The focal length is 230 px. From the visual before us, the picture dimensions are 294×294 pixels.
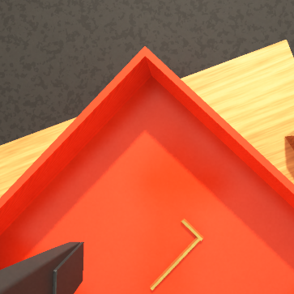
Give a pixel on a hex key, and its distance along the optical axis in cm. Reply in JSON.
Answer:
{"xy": [182, 255], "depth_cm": 19.7}

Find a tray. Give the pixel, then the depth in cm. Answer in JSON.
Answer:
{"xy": [139, 211], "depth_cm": 20.6}

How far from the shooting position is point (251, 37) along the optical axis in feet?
0.647

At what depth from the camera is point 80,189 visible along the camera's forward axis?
0.213 meters

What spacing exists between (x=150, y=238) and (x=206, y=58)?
0.554ft

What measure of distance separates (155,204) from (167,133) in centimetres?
6.4

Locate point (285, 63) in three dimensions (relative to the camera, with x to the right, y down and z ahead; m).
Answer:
(0.126, -0.076, 0.193)

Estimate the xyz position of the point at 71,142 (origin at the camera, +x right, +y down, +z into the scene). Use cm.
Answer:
(-5.5, -0.4, 18.1)

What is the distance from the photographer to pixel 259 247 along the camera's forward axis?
0.192 m

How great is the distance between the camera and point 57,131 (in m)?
0.219

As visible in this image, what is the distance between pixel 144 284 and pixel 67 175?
117 millimetres

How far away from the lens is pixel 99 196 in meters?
0.211

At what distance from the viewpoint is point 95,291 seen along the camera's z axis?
211mm

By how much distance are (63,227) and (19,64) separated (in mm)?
154

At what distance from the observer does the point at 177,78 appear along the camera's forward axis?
158 mm

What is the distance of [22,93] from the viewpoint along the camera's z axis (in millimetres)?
224
